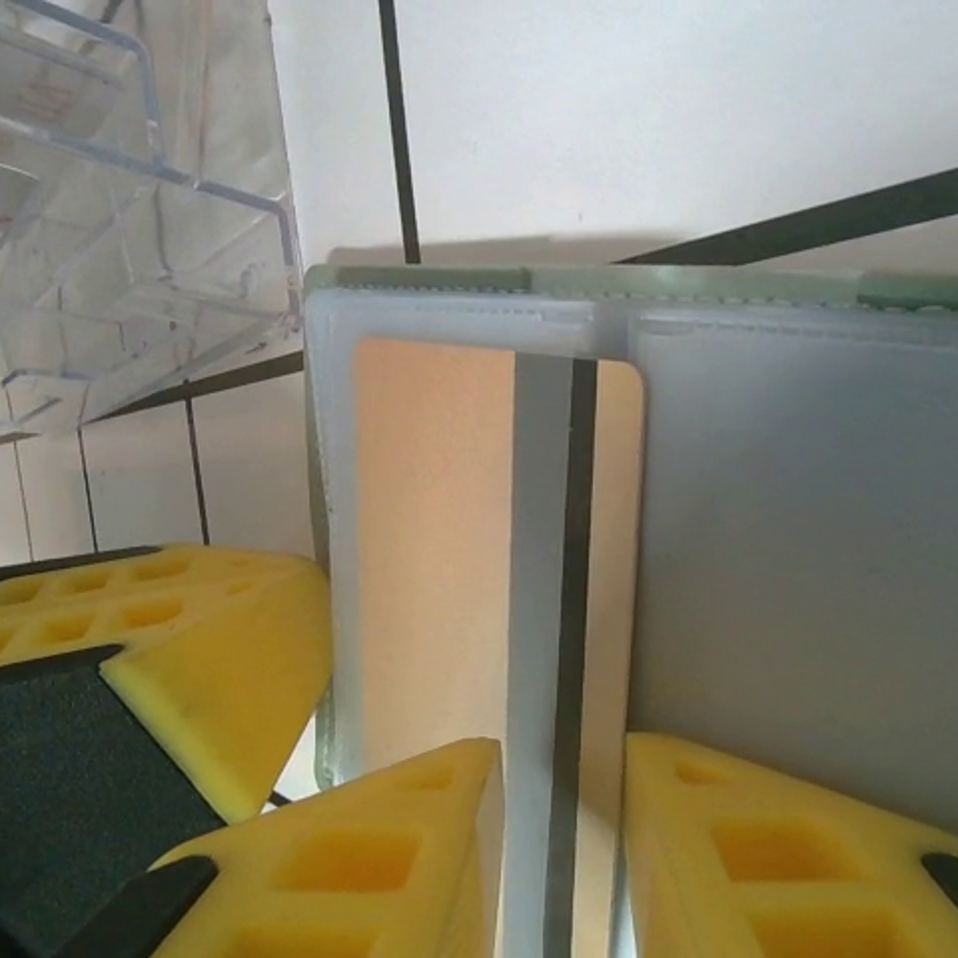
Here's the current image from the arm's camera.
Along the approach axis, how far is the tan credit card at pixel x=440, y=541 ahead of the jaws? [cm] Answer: 2.6 cm
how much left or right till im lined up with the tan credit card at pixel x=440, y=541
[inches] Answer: left: 0.7 in
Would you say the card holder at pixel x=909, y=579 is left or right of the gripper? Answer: right
